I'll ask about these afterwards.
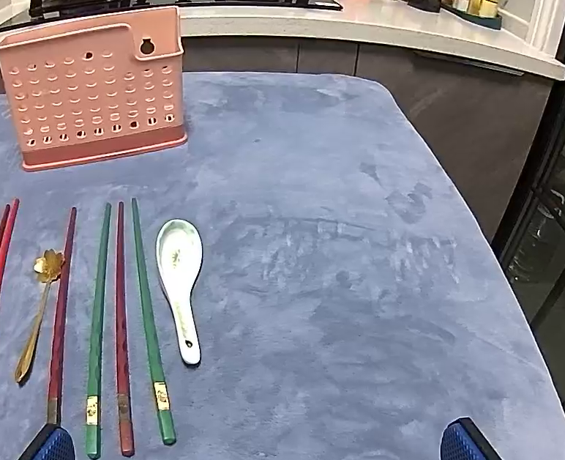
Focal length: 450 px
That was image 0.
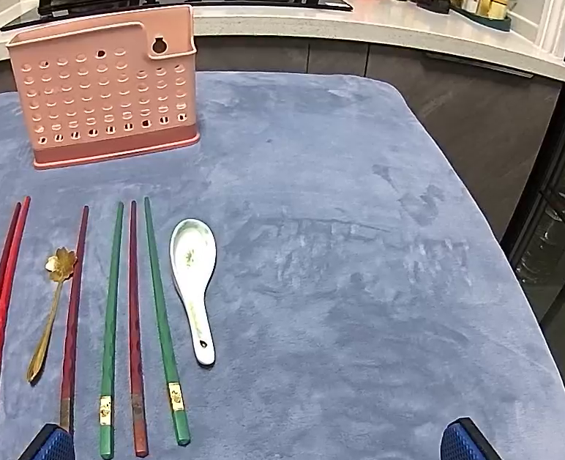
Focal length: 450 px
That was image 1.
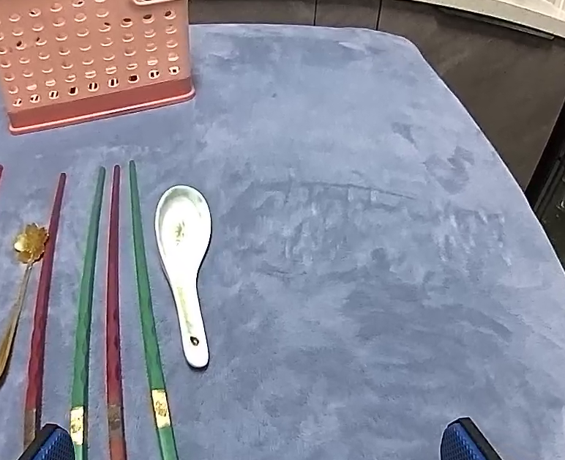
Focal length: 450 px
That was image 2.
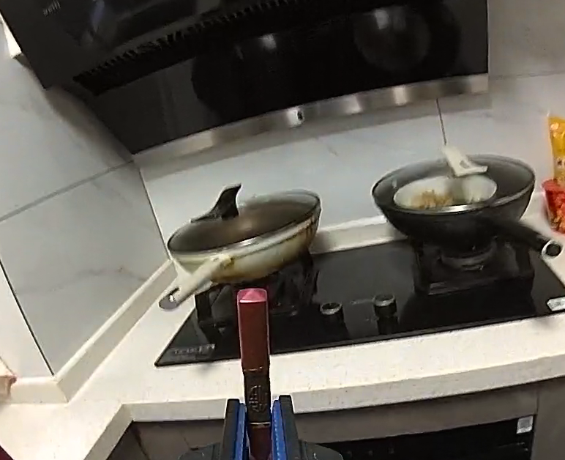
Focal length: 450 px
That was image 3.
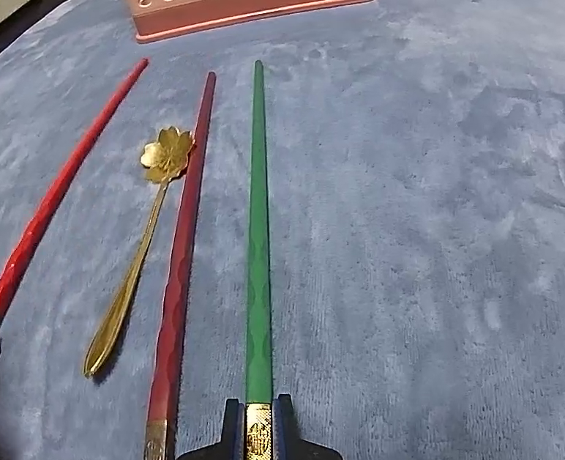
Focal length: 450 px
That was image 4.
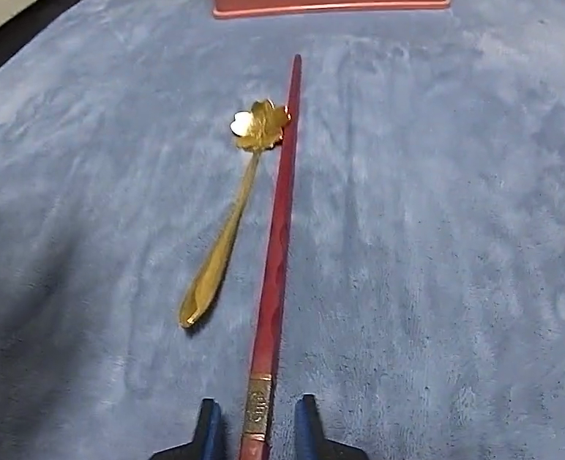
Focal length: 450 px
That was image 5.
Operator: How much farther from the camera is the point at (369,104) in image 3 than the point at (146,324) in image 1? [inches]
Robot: 28 inches
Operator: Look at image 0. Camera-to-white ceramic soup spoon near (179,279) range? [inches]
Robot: 13 inches
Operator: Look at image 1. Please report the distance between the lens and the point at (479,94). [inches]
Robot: 37 inches
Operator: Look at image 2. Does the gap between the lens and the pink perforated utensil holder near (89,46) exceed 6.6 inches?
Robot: yes
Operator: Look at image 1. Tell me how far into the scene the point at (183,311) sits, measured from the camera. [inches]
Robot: 12 inches
